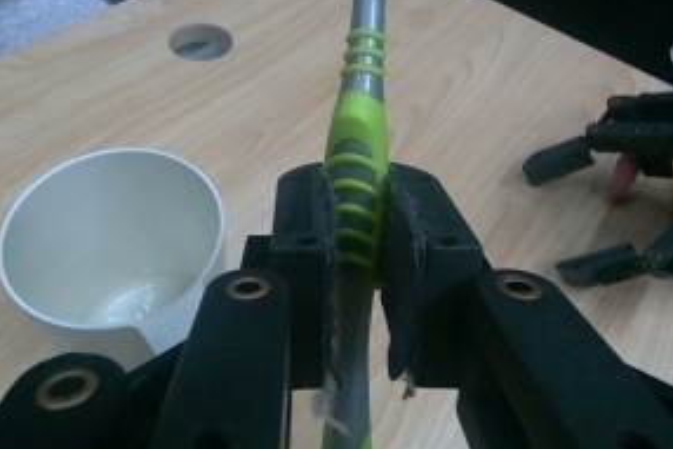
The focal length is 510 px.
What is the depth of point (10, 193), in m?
0.295
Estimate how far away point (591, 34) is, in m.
1.192
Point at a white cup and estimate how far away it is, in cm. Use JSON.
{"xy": [109, 245], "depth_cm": 22.6}
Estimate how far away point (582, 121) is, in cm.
38.7
